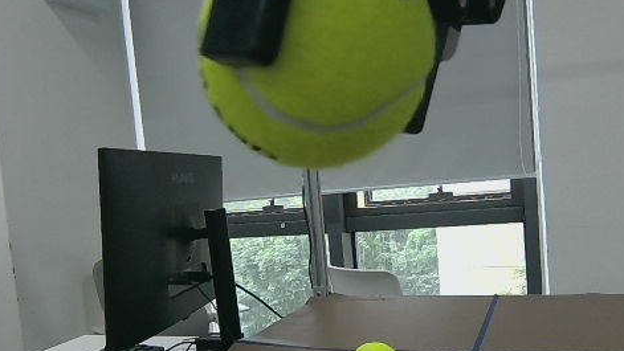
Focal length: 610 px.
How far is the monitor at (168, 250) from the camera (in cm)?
110.7
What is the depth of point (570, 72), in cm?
224.4
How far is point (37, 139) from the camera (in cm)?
221.1
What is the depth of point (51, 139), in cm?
227.1
